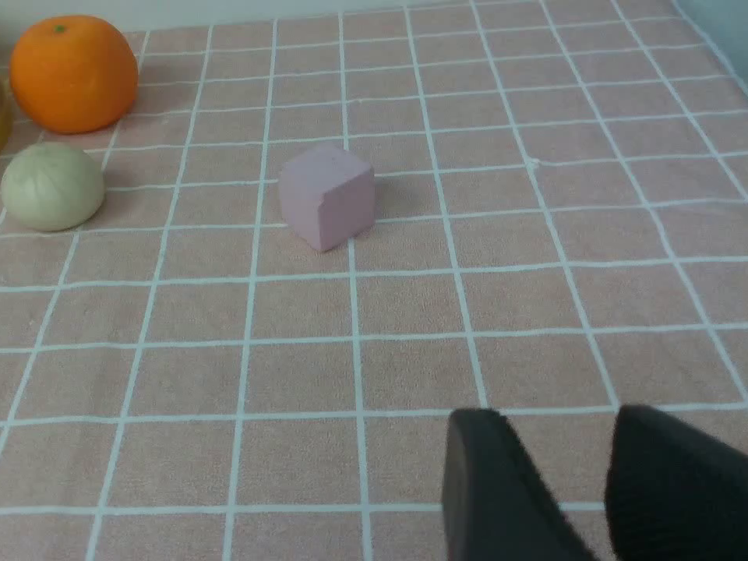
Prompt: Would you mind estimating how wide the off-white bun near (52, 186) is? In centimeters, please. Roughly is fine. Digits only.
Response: 5

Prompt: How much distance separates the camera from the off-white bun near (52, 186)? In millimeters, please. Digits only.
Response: 369

